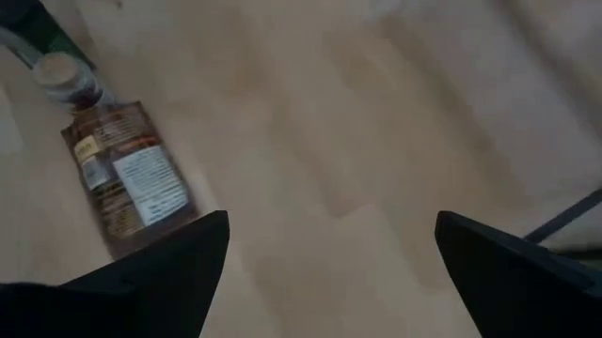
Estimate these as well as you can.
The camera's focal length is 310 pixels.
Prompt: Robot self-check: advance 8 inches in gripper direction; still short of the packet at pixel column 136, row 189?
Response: No.

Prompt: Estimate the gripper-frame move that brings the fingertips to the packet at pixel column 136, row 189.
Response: Left by 6.1 inches, down by 2.1 inches, forward by 5.7 inches.

